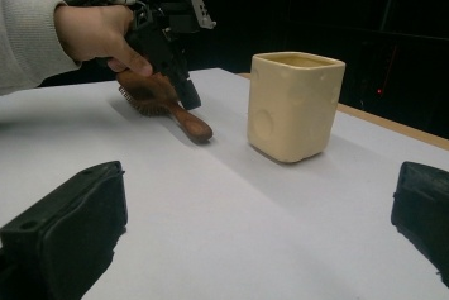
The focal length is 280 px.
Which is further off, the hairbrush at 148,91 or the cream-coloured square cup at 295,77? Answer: the hairbrush
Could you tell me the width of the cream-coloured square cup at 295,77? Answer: approximately 9.6 cm
